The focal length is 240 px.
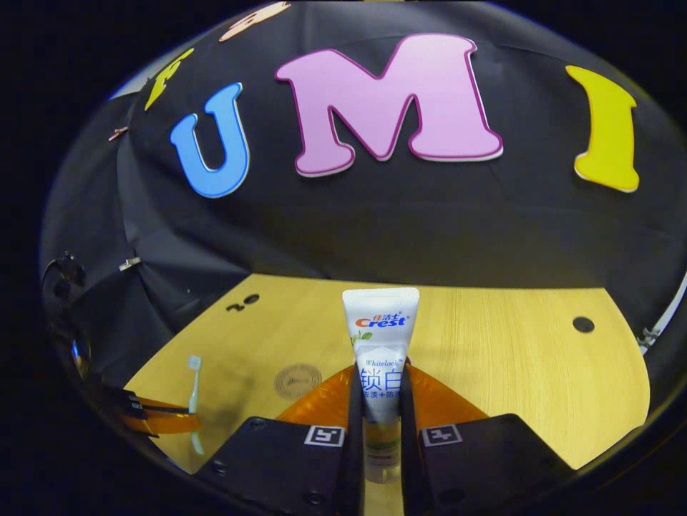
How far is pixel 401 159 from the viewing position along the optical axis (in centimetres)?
34.2

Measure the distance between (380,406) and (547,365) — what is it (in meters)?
0.359

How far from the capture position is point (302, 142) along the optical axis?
14.80 inches

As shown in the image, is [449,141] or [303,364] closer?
[449,141]

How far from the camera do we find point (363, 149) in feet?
1.158

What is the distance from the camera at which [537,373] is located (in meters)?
0.225

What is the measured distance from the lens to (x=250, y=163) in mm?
442

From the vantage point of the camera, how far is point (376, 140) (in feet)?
1.089

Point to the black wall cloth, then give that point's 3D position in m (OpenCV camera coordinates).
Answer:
(420, 229), at (0.149, -0.064, 0.426)

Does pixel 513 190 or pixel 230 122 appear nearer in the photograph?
pixel 513 190

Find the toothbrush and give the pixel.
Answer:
(192,405)

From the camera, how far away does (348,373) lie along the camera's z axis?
0.122 metres

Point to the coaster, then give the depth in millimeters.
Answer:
(298,380), 356 millimeters

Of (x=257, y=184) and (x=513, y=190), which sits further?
(x=257, y=184)

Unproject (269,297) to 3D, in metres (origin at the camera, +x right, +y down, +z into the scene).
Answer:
(-0.228, 0.131, 0.667)

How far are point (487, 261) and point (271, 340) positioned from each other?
0.516 m

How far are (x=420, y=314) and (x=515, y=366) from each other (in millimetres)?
238

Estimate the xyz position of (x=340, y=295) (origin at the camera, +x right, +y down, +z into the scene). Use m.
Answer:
(-0.010, 0.112, 0.598)

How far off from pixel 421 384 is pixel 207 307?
0.997 metres

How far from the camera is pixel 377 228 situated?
462mm
